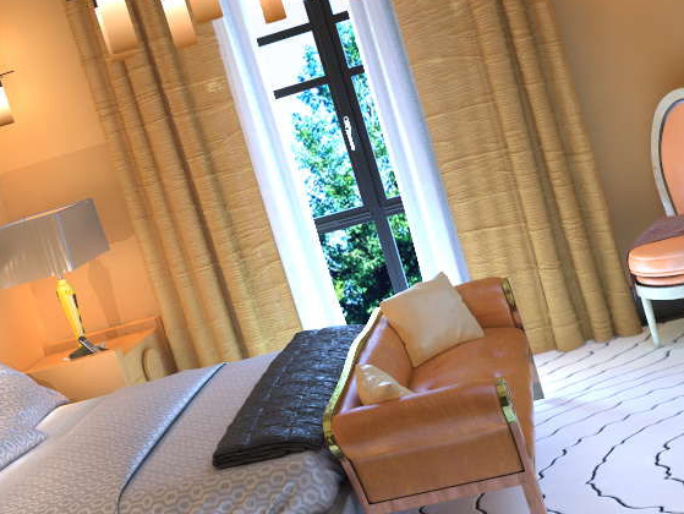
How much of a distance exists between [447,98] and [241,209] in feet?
4.04

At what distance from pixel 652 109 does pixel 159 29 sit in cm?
254

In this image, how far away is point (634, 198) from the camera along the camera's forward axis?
556 cm

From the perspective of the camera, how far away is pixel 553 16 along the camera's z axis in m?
5.25

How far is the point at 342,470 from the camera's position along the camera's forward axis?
3.75m

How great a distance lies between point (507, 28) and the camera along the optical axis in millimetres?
5348

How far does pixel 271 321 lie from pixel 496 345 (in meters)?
1.62

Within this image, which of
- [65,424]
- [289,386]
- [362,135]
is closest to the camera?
[289,386]

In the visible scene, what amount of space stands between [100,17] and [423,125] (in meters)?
2.19

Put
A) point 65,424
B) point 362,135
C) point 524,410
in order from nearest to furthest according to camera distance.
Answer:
1. point 524,410
2. point 65,424
3. point 362,135

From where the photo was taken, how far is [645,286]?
5.06 metres

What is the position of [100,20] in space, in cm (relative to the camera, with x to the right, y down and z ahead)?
(-86, -84, 382)

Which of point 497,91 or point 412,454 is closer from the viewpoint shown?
point 412,454

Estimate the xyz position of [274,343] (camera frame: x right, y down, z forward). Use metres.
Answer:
(-0.36, 0.47, 5.88)

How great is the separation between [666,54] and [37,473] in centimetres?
355

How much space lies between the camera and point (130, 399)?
183 inches

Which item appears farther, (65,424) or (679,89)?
(679,89)

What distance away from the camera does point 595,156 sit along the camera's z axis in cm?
555

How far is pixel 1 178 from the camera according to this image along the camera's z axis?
19.9ft

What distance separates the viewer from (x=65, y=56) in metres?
5.87

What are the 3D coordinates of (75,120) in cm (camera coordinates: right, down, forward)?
(-147, -75, 594)

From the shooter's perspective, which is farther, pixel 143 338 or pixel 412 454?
pixel 143 338

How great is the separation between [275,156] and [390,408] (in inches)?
97.4
